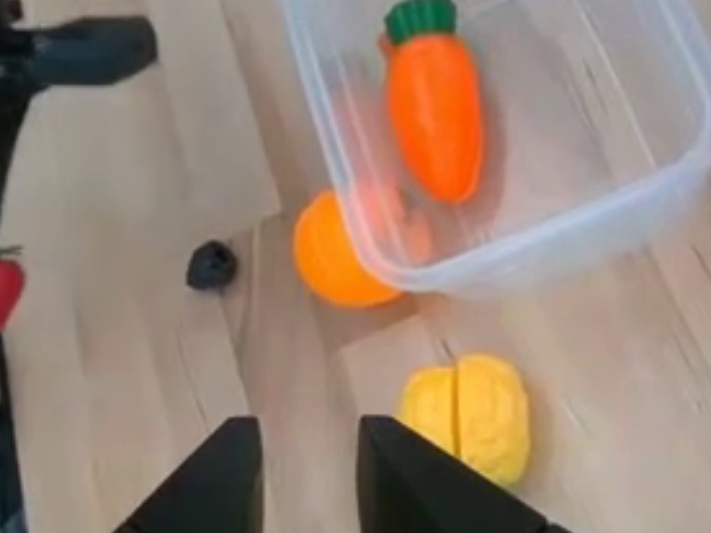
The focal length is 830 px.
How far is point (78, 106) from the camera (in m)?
0.52
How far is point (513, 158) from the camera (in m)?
0.36
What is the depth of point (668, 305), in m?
0.31
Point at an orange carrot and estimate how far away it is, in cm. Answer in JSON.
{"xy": [436, 96], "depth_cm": 34.2}
